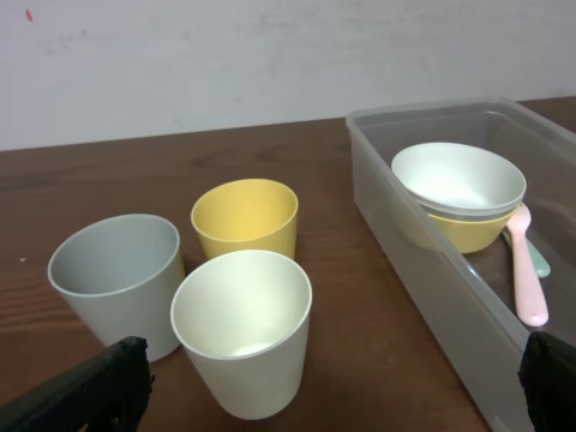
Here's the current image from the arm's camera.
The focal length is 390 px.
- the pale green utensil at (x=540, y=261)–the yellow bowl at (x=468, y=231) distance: 7.8cm
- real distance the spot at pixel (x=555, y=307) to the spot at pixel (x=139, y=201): 42.1cm
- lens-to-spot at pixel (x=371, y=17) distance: 52.5cm
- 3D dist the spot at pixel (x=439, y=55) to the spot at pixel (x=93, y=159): 51.4cm
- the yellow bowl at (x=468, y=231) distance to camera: 31.0cm
